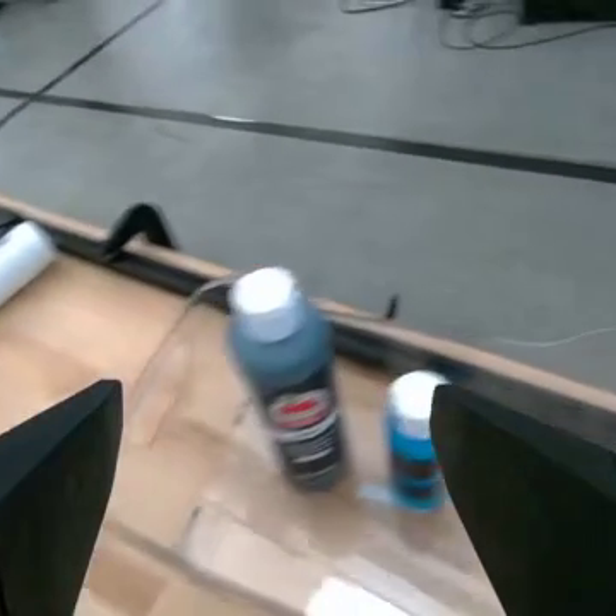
1. Lateral shift needed to align the end effector with the small blue bottle near (414, 440) in cm?
8.2 cm to the right
2. left shift needed to align gripper with the grey bottle near (290, 385)?
nope
3. To aim the TCP right at the small blue bottle near (414, 440), is that up or down in the image?
down
